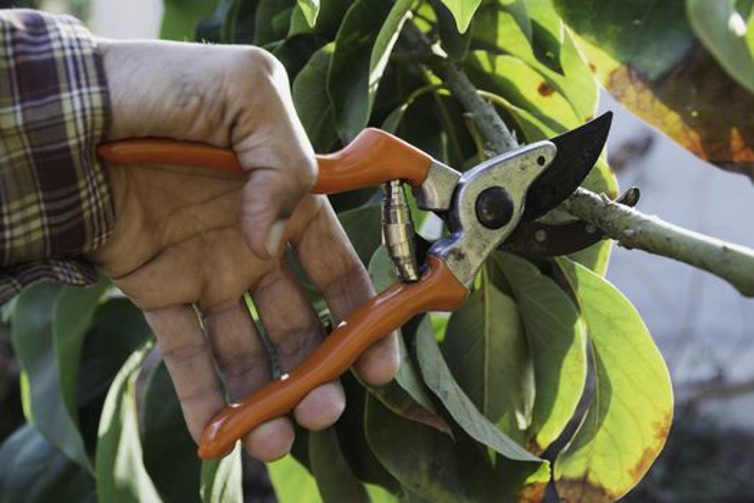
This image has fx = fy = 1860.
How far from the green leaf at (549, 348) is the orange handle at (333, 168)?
about 15.9 cm
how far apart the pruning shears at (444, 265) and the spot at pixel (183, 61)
about 14.2 cm
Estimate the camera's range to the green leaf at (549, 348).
about 83.4 cm
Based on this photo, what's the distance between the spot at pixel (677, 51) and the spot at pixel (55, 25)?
about 24.8 cm
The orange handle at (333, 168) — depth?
about 73.1 cm
